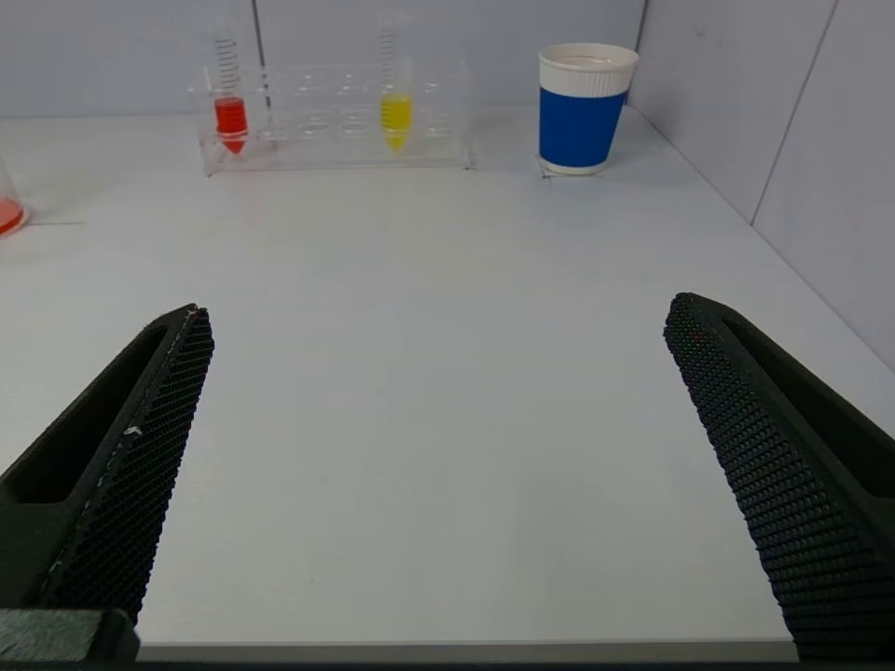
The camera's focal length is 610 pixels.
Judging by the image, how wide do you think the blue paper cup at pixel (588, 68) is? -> 63 mm
